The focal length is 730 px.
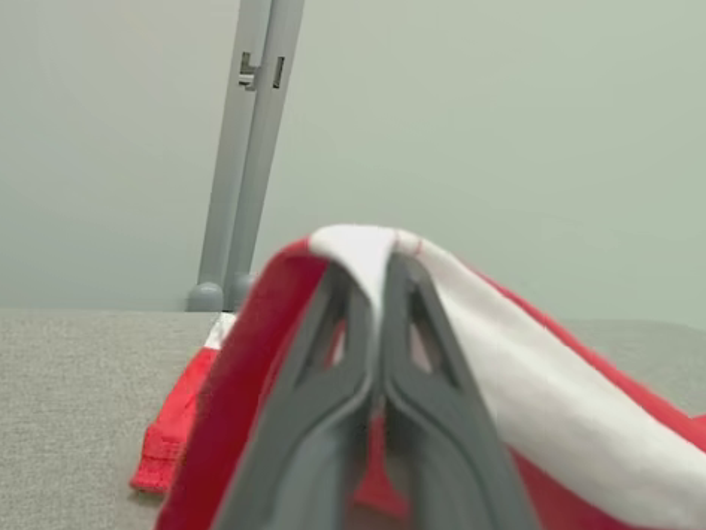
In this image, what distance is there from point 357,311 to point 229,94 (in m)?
0.67

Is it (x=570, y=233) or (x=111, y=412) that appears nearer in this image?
(x=111, y=412)

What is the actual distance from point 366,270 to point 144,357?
0.35 meters

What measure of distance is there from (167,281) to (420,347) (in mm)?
726

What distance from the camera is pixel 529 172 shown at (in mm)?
932

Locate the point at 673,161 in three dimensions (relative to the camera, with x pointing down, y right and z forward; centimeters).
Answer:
(-14.6, 45.5, 102.7)

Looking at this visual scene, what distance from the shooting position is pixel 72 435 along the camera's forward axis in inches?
13.31

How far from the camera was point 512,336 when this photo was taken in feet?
0.41

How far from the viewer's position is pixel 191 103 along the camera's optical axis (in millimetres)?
713

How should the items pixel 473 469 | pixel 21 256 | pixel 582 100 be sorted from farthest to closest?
pixel 582 100 → pixel 21 256 → pixel 473 469

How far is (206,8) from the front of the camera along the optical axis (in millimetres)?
679

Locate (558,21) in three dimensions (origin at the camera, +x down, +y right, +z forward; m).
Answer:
(-0.289, 0.245, 0.854)

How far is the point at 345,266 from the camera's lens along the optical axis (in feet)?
0.32

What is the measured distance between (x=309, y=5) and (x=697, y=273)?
777 mm

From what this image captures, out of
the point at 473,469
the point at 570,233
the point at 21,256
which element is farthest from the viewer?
the point at 570,233

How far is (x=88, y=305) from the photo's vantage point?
756 millimetres

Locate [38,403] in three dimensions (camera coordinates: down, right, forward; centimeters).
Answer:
(6.7, -15.2, 35.5)

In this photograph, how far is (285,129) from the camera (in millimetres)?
780

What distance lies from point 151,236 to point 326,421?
71.3 centimetres

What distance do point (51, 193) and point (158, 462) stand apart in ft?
1.49

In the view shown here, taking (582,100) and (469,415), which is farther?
(582,100)

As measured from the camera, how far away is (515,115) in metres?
0.89

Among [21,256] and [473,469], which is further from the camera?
[21,256]
